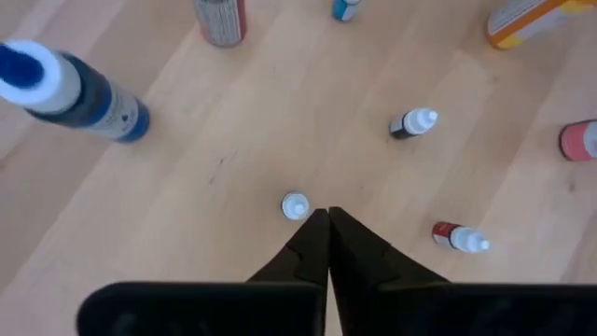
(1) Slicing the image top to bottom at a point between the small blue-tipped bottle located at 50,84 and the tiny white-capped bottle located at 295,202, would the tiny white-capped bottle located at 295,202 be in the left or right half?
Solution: right
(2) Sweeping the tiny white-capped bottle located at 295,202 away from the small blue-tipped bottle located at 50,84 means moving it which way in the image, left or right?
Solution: right
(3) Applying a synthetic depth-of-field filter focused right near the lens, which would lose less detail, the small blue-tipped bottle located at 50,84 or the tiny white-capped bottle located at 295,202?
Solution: the small blue-tipped bottle
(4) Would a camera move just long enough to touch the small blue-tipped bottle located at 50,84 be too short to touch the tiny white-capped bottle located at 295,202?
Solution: yes
